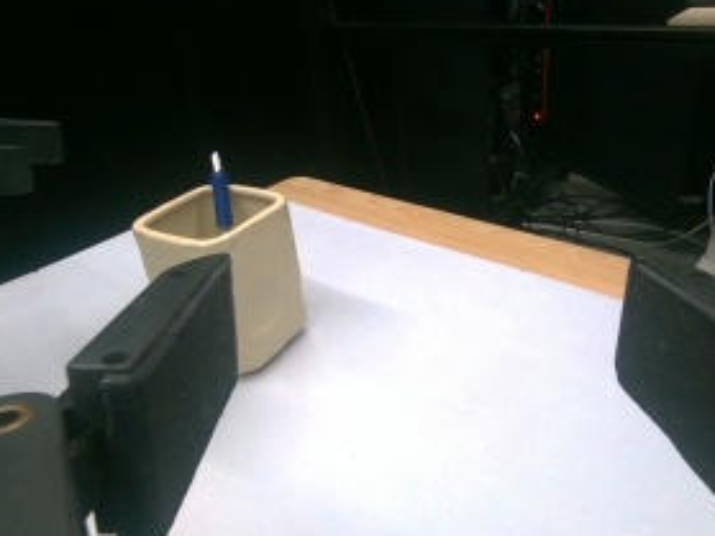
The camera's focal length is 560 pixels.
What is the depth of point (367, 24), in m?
1.281
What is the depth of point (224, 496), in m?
0.297
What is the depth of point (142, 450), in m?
0.064
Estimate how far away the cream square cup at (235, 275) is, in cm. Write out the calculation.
Physical span: about 13.2 cm
Endpoints: (192, 190), (275, 355)
Span in the image = sqrt((275 - 192)^2 + (355 - 190)^2) = 185 px
Distance from the camera = focal length * physical span / span in the image = 560 * 13.2 / 185 = 40.0 cm
